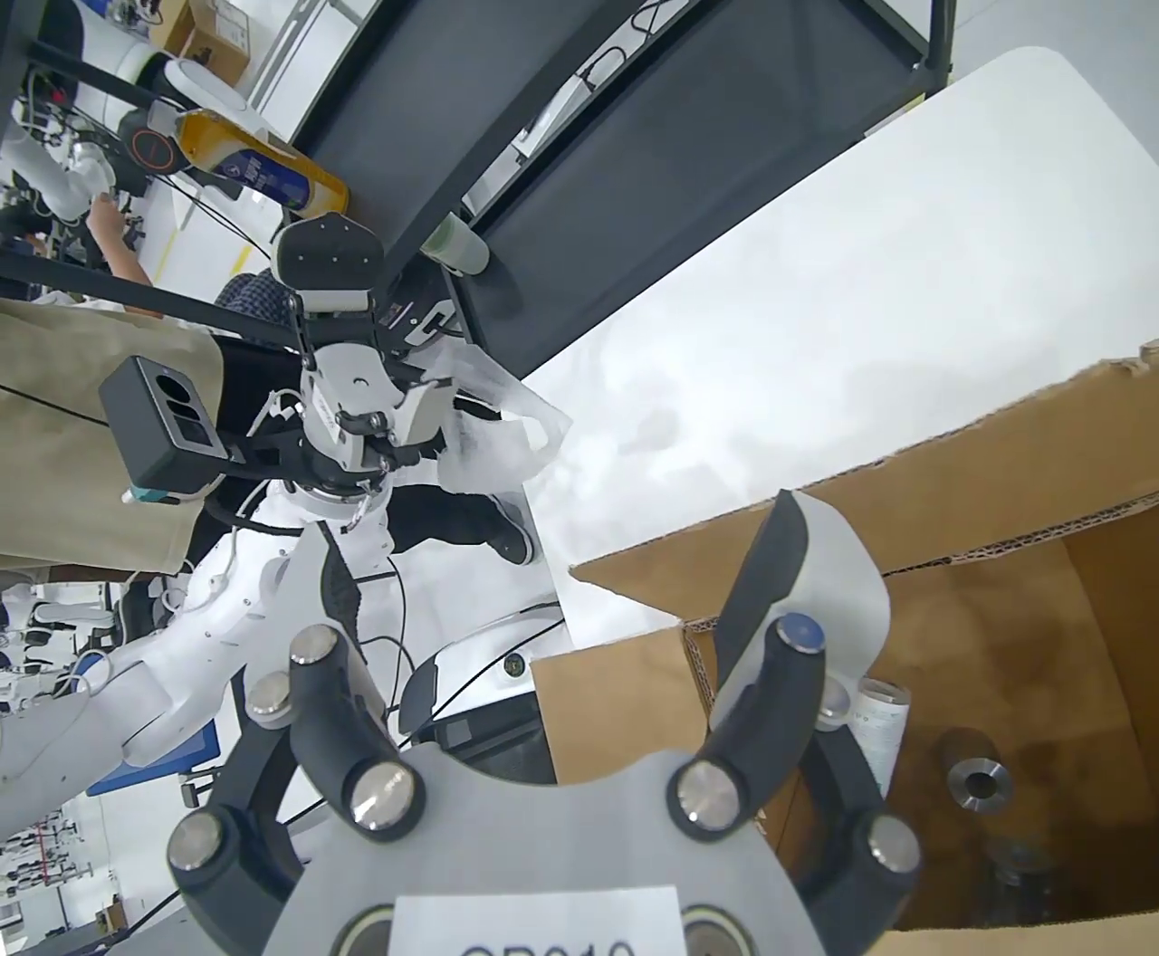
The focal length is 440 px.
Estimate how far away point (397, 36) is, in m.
0.522
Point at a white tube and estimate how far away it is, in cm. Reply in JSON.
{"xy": [881, 721], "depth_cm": 30.4}
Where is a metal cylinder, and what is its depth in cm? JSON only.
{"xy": [974, 779], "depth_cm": 28.4}
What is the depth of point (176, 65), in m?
0.863
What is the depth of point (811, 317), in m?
0.385
